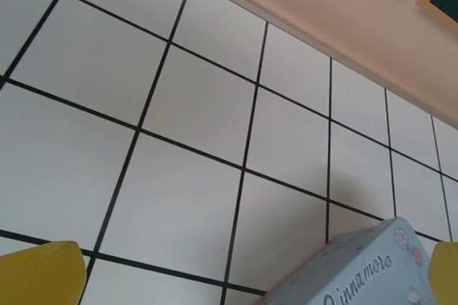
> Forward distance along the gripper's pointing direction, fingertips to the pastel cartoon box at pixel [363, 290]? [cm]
9.7 cm
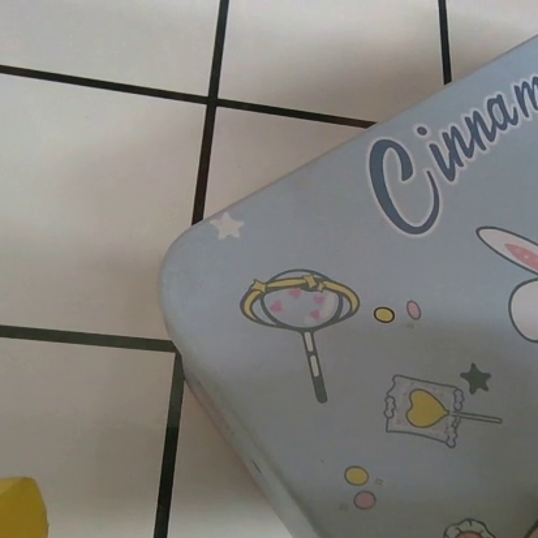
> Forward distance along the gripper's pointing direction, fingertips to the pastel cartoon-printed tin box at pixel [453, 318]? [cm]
2.1 cm
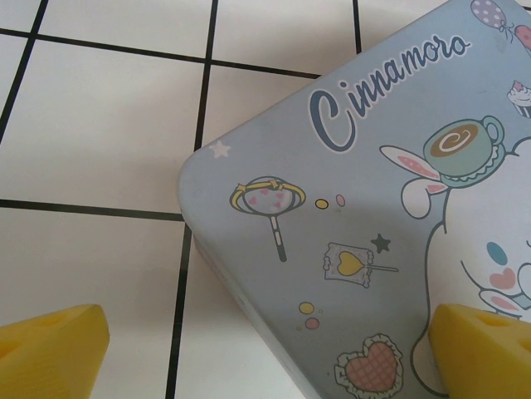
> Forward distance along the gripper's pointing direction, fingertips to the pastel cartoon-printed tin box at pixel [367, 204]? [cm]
2.0 cm
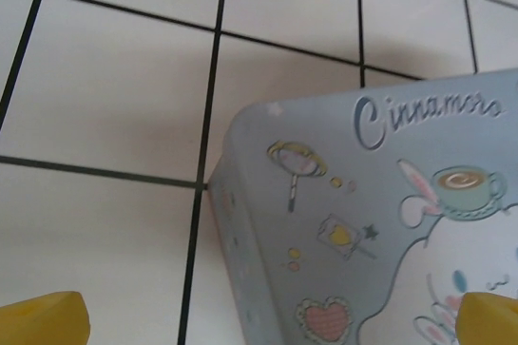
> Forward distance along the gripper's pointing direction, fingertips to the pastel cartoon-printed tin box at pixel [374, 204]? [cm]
5.0 cm
